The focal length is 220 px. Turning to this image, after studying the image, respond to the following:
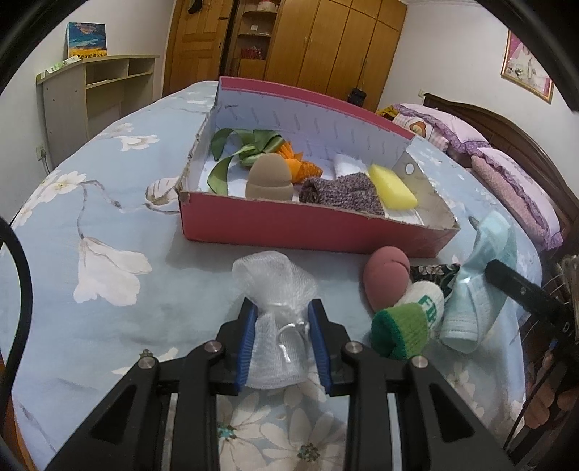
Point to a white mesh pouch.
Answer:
(275, 283)

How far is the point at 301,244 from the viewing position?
170 millimetres

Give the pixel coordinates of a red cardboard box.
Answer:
(290, 228)

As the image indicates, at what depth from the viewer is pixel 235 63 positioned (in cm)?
213.4

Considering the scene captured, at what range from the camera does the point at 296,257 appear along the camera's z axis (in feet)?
0.56

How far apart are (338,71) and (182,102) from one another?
2.66 metres

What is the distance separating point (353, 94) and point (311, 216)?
303.5cm

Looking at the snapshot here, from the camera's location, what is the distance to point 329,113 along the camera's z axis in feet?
0.77

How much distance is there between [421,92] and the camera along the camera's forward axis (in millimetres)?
1657

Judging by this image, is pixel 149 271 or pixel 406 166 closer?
pixel 149 271

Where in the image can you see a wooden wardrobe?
(326, 47)

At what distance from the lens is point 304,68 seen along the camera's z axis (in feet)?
6.73

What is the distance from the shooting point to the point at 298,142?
0.27 metres

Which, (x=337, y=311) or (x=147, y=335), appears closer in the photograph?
(x=147, y=335)

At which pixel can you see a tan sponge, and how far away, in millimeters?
(268, 178), 167 millimeters

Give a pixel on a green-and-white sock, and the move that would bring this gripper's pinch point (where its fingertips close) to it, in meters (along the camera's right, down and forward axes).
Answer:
(409, 319), offset (0.077, 0.008, -0.019)

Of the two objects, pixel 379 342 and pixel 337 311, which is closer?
pixel 379 342

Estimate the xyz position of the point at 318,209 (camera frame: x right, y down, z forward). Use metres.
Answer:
(0.025, -0.024, 0.142)

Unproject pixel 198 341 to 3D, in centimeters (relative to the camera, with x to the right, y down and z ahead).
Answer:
(-4.6, 5.3, 11.3)

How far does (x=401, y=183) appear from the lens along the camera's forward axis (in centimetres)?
26.1

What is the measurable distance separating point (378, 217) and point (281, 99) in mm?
179

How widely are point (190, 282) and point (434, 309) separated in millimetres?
161

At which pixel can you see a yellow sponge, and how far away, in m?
(393, 187), 0.244 m
